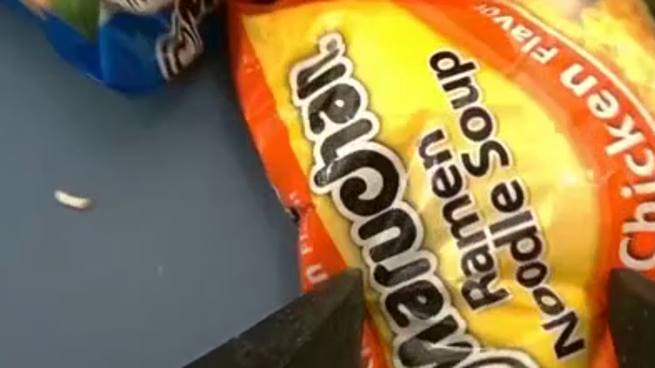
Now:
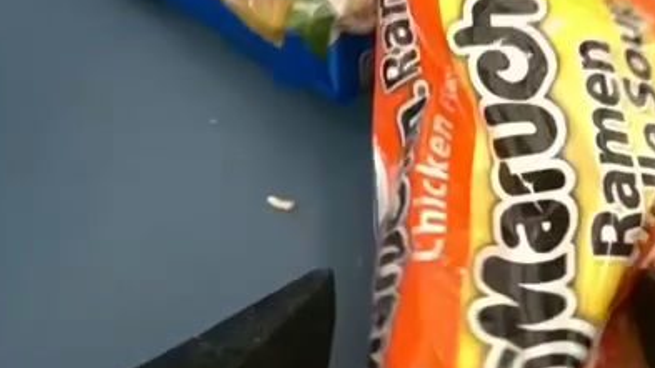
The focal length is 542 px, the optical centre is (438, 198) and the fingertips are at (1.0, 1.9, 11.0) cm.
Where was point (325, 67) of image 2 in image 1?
[96, 52]
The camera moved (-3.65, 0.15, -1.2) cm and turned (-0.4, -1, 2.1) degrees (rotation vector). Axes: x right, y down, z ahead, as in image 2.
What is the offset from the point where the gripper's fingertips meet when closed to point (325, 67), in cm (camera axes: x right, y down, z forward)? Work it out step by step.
In image 1: (96, 52)
Lens distortion: small
With the camera's turn undone = (96, 52) rotated by (0.4, 1, -2.1) degrees = (103, 62)
Disparity in x = 103 - 325 = -222 px
Pixels from centre = 103 - 438 = -335 px
Depth = (focal length × move right - pixels from centre × move ahead) / disparity = (542 × (-3.65) - (-335) × (-1.2)) / (-222) = (-1978.3 - 402) / (-222) = -2380.3 / (-222) = 10.7 cm
Right of the camera = (x - centre x) × depth / focal length = (325 - 438) × 10.7 / 542 = -2.2 cm
Down from the camera = (y - centre y) × depth / focal length = (67 - 198) × 10.7 / 542 = -2.6 cm
From the fingertips = (right, down, depth) - fingertips = (-2.2, -2.6, 10.7) - (1.0, 1.9, 11.0) = (-3.2, -4.5, -0.3) cm
If I closed now, would that point be between the fingertips? no
